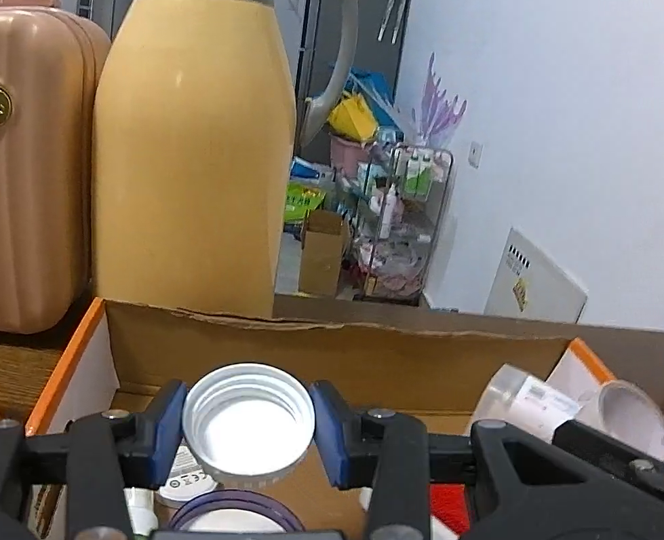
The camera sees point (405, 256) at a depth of 82 in.
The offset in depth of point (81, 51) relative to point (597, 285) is -30 in.
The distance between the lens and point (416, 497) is 3 in.
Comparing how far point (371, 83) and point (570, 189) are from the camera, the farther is point (371, 83).
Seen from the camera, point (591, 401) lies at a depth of 7 in.
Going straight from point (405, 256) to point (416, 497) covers 80 in.
